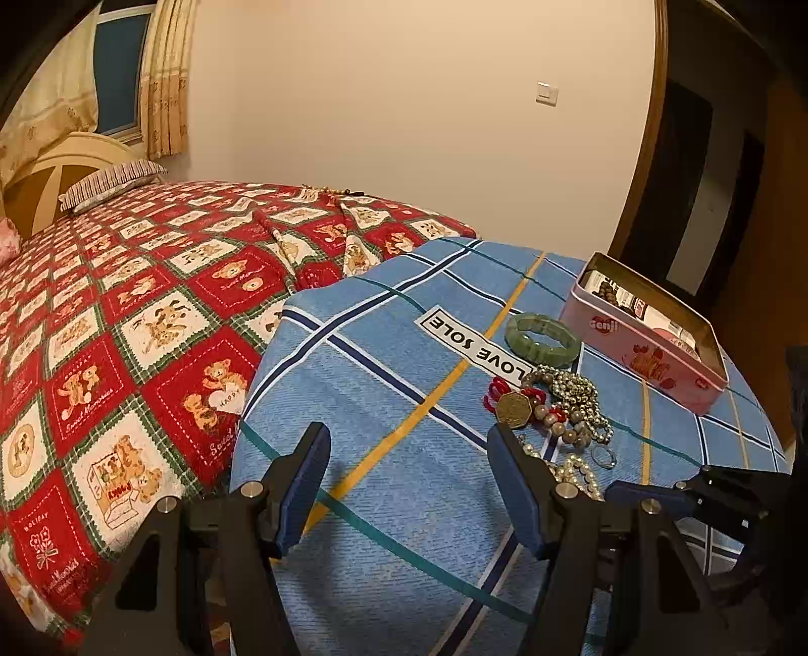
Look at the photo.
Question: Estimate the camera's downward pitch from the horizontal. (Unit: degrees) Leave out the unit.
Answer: 36

